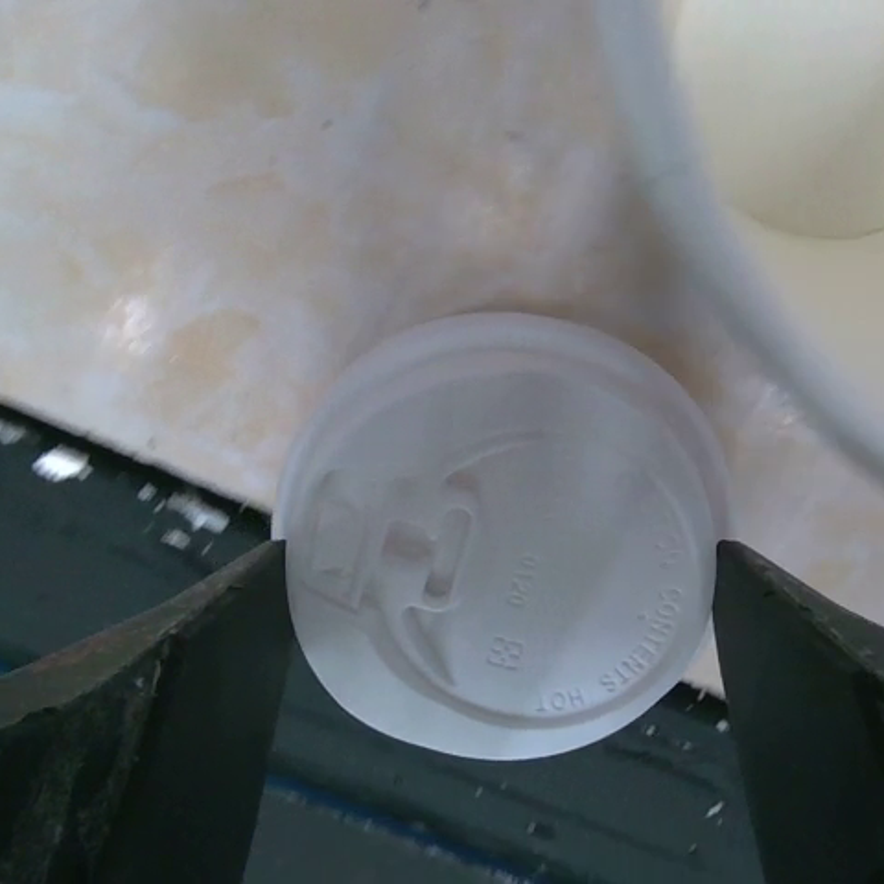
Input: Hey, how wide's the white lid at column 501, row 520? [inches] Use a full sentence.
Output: The width of the white lid at column 501, row 520 is 3.1 in.
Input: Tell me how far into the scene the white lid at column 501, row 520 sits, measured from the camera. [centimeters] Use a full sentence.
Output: The white lid at column 501, row 520 sits 13.9 cm from the camera.
